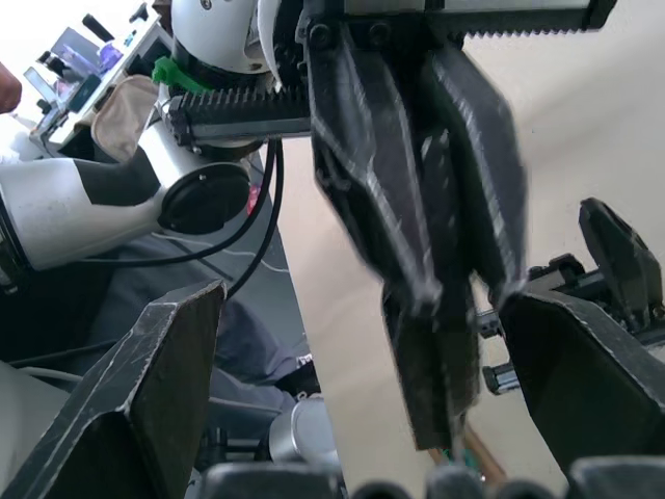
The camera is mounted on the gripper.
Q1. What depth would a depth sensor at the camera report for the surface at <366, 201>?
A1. Close to 6.9 cm.

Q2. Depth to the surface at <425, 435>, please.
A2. Around 9.4 cm.

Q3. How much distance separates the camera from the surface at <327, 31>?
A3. I'd say 8.9 cm.

